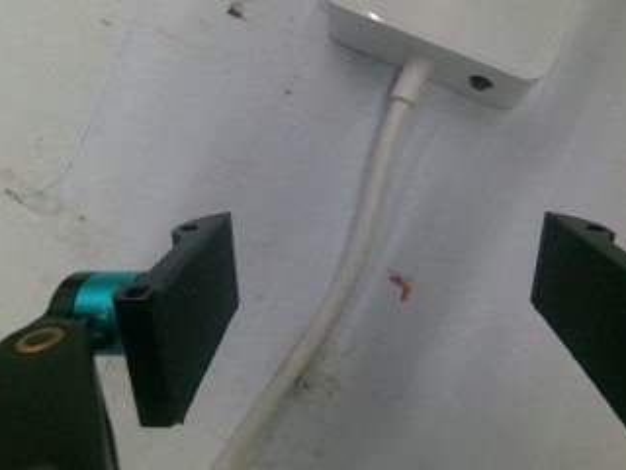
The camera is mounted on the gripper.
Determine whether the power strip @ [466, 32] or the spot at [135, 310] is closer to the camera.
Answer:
Should be the spot at [135, 310].
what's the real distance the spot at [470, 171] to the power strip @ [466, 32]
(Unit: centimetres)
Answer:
It's about 5.2 cm.
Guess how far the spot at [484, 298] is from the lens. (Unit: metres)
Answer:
It's roughly 0.164 m from the lens.
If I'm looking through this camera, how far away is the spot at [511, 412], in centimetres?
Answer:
Around 16.1 cm.
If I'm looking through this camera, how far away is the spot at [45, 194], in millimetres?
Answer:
Looks like 194 mm.
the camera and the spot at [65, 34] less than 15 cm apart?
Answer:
No
